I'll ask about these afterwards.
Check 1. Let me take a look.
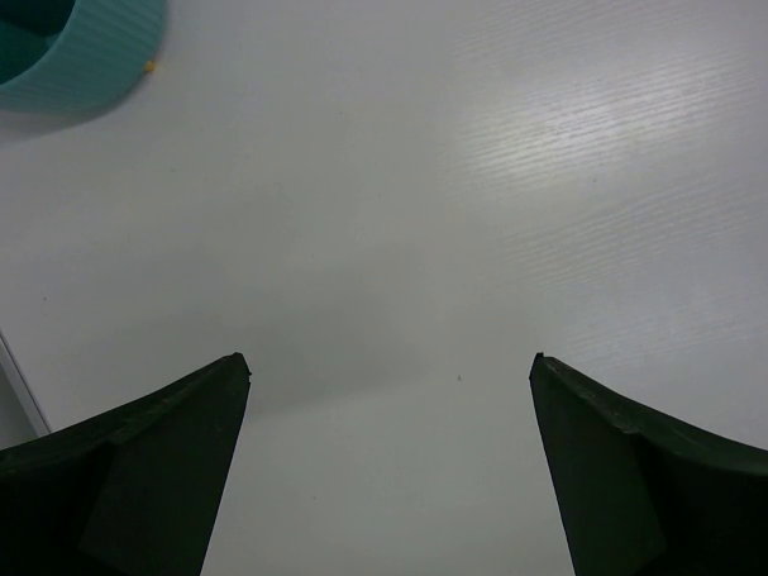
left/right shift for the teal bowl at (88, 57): Left 5.9 inches
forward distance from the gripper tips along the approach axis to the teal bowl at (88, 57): 6.6 inches
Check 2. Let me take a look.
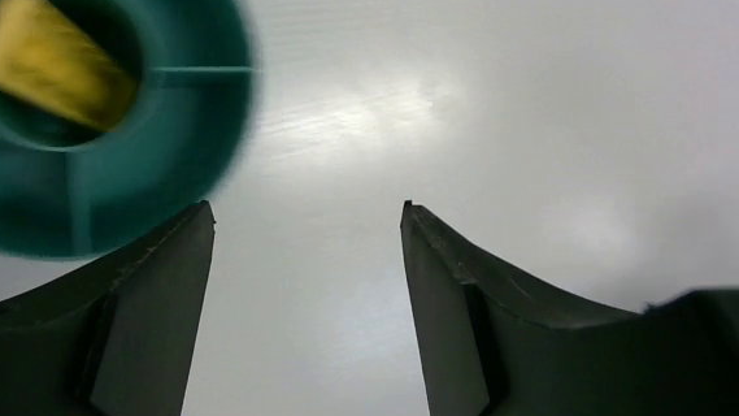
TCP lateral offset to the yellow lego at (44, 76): Left 3.9 inches
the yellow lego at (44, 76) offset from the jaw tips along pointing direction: 2.4 inches
